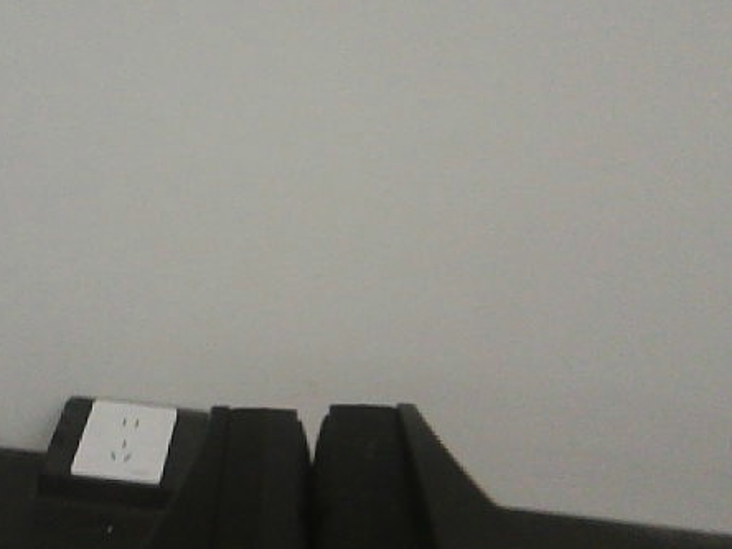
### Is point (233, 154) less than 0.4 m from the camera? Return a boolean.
false

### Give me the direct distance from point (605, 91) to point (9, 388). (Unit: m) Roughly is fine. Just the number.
0.68

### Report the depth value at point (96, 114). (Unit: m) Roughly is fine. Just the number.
0.80

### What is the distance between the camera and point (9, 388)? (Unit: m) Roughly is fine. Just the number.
0.85

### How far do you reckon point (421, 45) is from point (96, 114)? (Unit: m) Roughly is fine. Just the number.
0.33

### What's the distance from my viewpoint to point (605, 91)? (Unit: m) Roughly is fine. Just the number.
0.81

